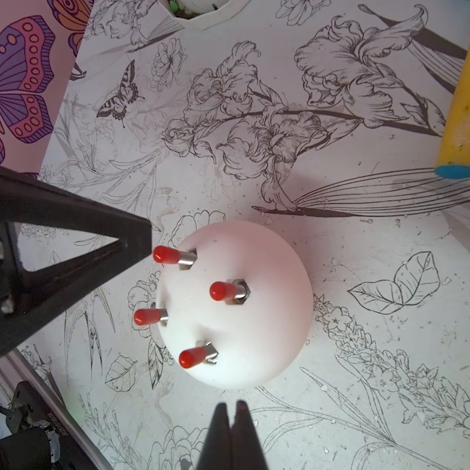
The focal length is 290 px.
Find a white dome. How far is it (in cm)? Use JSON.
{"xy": [253, 323], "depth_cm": 17.3}
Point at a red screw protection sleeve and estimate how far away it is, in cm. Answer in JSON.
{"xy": [144, 317], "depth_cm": 17.8}
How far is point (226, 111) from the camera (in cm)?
32.2
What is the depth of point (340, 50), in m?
0.271
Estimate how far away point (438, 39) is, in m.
0.235
